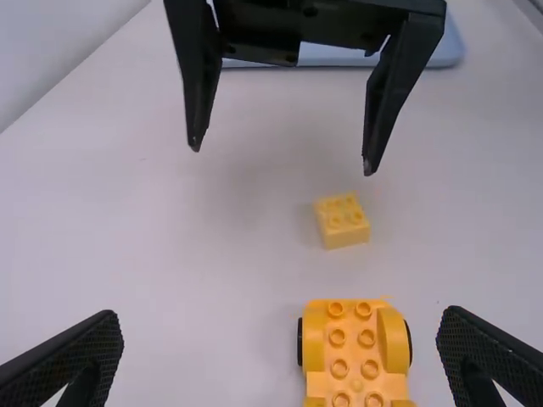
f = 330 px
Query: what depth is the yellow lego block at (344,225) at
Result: 23.8cm
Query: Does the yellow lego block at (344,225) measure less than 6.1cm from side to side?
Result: yes
